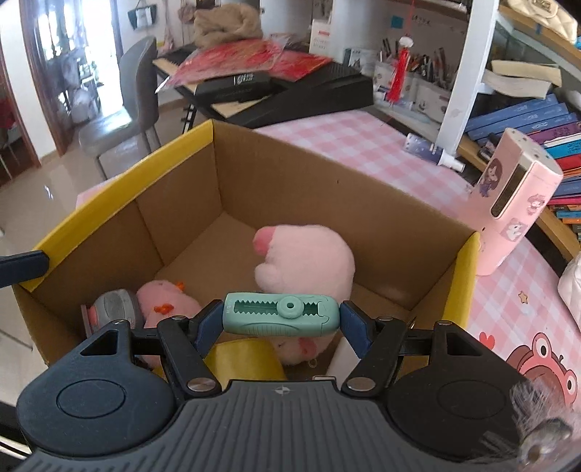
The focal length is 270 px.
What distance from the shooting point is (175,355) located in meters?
0.067

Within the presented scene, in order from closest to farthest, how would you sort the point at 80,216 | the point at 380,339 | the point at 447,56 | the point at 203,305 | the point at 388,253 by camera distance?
1. the point at 380,339
2. the point at 80,216
3. the point at 388,253
4. the point at 203,305
5. the point at 447,56

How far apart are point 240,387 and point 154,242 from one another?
7.95 inches

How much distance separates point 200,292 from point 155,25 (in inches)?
95.88

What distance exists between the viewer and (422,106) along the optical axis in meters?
0.543

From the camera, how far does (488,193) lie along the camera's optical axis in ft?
0.692

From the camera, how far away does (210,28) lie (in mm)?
776

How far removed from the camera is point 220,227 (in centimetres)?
29.1

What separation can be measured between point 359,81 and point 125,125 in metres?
1.160

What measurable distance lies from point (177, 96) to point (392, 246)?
263.2 centimetres

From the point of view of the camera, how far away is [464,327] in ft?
0.342

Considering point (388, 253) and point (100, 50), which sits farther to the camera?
point (100, 50)

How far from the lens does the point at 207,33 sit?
2.616ft

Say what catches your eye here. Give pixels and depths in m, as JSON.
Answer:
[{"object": "pink cartoon dispenser", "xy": [508, 203], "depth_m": 0.187}, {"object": "mint-green toothed clip", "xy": [276, 320], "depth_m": 0.123}, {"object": "yellow packet", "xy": [243, 358], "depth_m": 0.132}, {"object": "small spray bottle", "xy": [432, 149], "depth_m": 0.392}, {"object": "black keyboard", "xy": [301, 94], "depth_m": 0.473}, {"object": "large pink plush", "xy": [309, 258], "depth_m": 0.181}]

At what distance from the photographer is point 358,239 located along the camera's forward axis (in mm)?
210

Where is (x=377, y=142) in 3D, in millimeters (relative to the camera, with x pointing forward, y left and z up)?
(437, -171, 173)

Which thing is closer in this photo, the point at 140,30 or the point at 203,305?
the point at 203,305

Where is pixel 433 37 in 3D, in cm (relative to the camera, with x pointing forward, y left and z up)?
(49.6, -42.1, 55.8)
